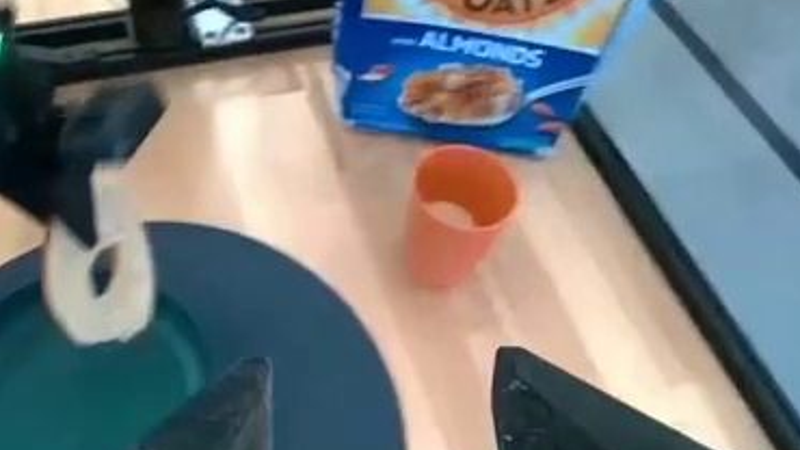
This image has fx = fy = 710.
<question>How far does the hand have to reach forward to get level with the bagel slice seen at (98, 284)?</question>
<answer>12.7 inches.</answer>
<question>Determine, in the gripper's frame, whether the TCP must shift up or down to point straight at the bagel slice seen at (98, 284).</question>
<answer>Down.</answer>
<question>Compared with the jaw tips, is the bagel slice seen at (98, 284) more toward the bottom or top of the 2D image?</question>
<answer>Top.</answer>
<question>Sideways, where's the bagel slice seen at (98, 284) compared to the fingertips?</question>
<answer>5.7 inches to the left.</answer>
